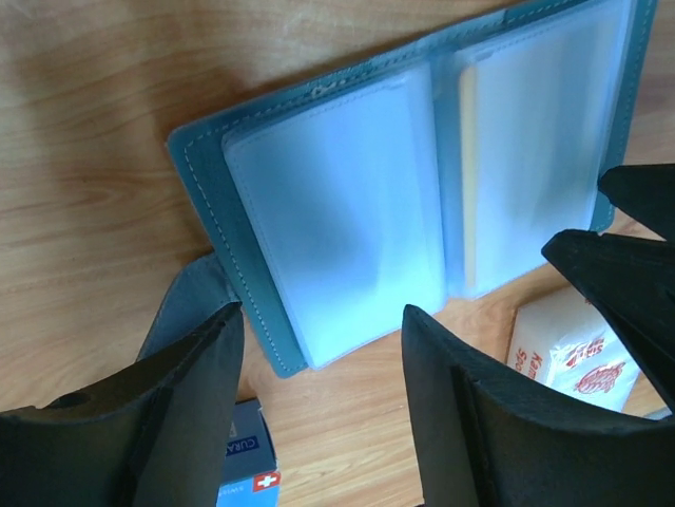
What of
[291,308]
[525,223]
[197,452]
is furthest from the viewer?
[525,223]

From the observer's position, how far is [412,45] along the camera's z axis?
0.126 metres

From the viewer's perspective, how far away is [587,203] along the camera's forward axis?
18.1 cm

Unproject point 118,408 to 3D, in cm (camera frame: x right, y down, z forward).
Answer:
(-3.1, 2.2, 6.4)

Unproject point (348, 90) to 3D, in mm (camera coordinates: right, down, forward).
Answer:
(3, -44, 122)

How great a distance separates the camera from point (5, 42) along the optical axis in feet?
0.312

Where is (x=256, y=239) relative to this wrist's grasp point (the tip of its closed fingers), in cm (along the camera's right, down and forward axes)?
(-1.8, -2.3, -1.6)

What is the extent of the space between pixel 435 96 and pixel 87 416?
11.7 cm

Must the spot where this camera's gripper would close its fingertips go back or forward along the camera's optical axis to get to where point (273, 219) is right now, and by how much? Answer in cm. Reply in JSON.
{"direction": "back", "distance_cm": 1.9}

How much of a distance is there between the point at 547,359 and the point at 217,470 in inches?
6.19

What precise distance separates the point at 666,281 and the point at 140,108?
0.492ft

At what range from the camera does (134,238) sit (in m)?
0.130

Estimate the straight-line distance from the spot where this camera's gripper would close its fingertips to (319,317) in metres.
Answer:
0.008

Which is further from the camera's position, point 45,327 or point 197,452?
point 45,327

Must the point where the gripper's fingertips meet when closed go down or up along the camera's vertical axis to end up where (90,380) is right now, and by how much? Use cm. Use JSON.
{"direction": "down", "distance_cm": 2.4}

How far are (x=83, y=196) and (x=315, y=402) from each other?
0.131 meters

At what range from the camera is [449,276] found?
177mm

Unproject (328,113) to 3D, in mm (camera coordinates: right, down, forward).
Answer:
(-2, -37, 120)

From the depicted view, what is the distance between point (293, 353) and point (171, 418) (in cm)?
9.3

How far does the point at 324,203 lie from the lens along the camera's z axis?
0.440 ft

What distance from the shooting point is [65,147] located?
11.0 cm

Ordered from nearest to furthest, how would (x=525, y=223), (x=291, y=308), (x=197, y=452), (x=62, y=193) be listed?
(x=197, y=452) < (x=62, y=193) < (x=291, y=308) < (x=525, y=223)

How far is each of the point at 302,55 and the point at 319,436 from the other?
17.1 centimetres

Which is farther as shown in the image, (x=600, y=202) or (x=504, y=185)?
(x=600, y=202)

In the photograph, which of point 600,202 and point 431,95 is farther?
point 600,202

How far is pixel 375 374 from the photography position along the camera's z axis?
20.8cm

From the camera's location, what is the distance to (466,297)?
182 mm
